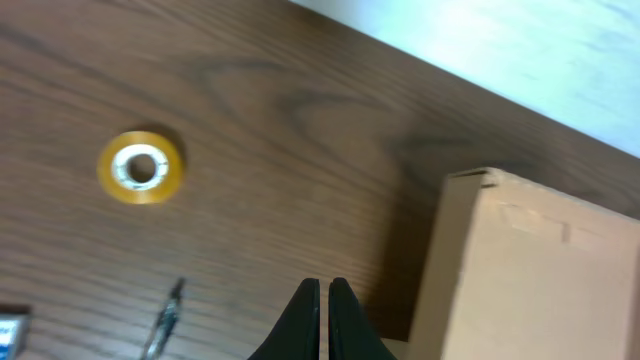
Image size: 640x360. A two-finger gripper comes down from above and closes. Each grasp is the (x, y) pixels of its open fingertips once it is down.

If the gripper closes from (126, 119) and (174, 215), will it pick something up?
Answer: Yes

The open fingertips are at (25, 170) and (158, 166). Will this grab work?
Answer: No

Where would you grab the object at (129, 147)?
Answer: [[116, 213], [172, 130]]

